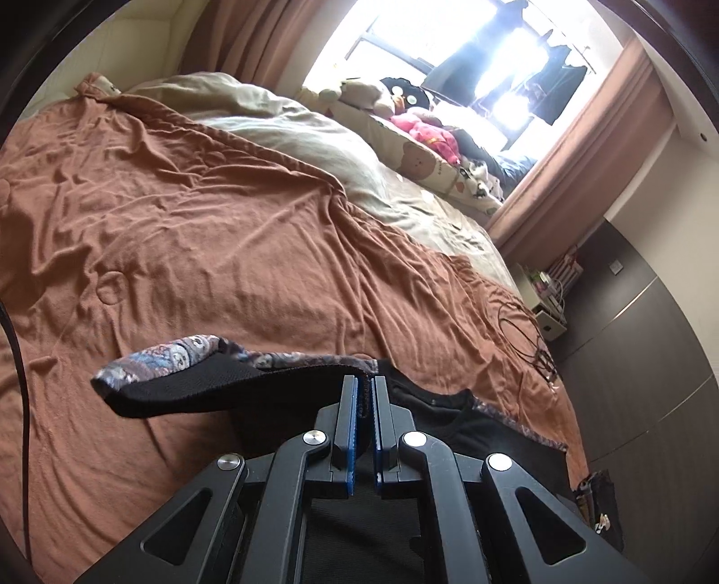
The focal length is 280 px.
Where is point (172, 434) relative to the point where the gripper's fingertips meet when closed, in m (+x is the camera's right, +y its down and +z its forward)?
(-0.199, 0.095, 0.089)

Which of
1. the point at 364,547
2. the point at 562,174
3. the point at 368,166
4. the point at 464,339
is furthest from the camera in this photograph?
the point at 562,174

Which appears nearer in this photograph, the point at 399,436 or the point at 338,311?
the point at 399,436

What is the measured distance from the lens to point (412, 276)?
0.581 metres

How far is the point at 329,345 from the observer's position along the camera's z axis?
39.5 cm

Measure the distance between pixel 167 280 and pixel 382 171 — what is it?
3.169 feet

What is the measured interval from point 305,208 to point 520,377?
24.92 inches

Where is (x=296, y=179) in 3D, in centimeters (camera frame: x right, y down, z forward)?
(-14.6, -29.7, 55.8)

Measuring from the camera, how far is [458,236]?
1021 mm

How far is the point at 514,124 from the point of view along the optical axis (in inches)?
63.60

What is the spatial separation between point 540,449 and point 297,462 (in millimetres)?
681

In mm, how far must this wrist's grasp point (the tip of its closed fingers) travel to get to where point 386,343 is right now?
307

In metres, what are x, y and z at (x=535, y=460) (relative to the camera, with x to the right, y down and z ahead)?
(0.391, 0.335, 0.461)

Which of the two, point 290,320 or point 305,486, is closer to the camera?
point 305,486

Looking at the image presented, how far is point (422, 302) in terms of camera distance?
56.5 cm

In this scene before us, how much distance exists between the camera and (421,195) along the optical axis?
44.34 inches

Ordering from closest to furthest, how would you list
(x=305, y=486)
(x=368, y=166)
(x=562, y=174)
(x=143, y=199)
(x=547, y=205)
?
(x=305, y=486) → (x=143, y=199) → (x=368, y=166) → (x=562, y=174) → (x=547, y=205)

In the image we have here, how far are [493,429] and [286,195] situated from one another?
642 mm

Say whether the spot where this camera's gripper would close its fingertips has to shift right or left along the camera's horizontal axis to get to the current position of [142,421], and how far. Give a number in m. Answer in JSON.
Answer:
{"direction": "left", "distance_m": 0.233}

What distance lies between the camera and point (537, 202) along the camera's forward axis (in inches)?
47.35

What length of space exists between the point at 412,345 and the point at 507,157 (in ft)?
6.361

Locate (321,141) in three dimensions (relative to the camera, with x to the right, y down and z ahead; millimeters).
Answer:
(-111, -479, 664)

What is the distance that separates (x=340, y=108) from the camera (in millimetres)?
1011

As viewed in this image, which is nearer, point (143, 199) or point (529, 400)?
point (143, 199)

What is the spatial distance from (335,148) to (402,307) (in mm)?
508

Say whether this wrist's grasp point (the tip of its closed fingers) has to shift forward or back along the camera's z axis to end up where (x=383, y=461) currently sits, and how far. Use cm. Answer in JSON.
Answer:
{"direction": "back", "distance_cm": 6.1}

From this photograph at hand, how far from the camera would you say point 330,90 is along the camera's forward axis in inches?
35.92
